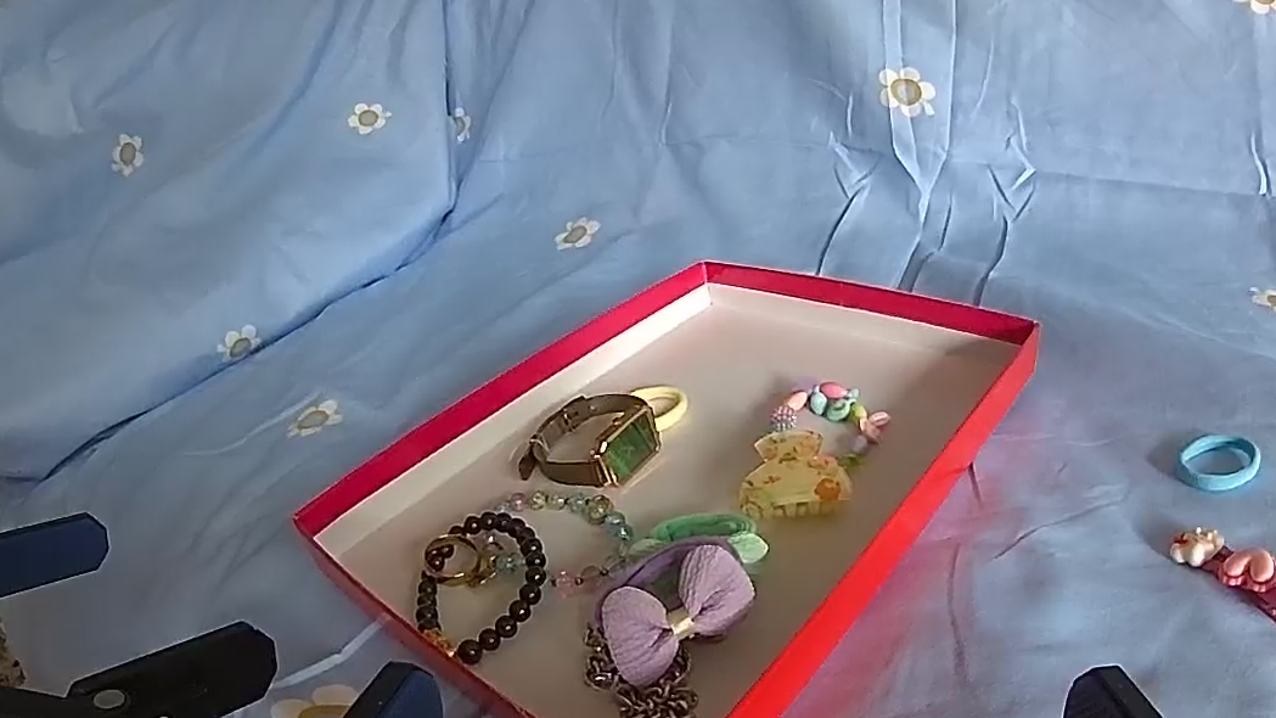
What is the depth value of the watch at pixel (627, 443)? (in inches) 12.2 in, roughly.
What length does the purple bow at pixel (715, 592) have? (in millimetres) That's around 47 mm.
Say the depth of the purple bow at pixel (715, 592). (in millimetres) Its depth is about 217 mm.
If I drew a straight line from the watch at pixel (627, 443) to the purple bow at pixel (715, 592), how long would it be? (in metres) My estimate is 0.112 m.
